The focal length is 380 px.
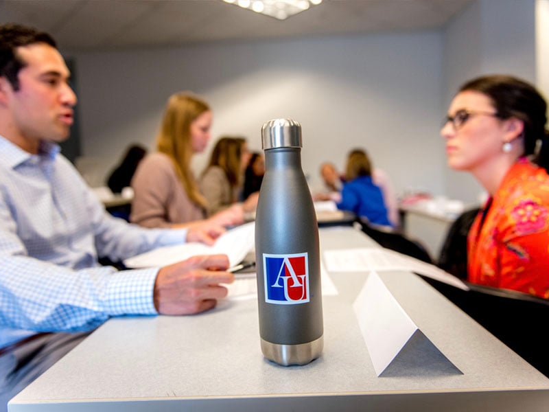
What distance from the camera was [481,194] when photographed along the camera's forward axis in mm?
1424

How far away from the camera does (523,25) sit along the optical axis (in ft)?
2.24

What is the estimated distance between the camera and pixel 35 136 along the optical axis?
880mm

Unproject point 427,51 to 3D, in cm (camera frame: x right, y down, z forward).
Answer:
(37, -38, 92)

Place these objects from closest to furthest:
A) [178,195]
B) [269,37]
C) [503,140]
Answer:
[269,37] < [503,140] < [178,195]

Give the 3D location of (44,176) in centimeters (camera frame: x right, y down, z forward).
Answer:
(-57, -7, 94)

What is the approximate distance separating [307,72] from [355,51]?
131mm

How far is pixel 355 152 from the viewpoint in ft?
7.86

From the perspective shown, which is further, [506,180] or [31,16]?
[506,180]

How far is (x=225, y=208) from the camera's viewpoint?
225 cm

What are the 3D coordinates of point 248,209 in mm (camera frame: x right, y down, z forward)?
(-131, 15, 1869)

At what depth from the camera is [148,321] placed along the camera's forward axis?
0.56 m

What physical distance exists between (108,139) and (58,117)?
786 millimetres

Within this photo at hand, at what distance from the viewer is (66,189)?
1.03 metres

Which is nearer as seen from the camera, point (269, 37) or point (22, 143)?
point (269, 37)

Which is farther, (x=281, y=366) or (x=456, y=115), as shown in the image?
(x=456, y=115)

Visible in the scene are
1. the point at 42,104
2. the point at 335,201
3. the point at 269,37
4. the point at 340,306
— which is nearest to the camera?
the point at 340,306

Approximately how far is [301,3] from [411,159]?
1.61m

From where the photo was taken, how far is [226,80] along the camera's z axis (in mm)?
1004

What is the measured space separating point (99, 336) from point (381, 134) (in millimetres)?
1306

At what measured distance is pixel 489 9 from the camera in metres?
0.68

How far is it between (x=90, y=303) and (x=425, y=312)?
500 millimetres

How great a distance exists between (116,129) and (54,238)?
22.0 inches
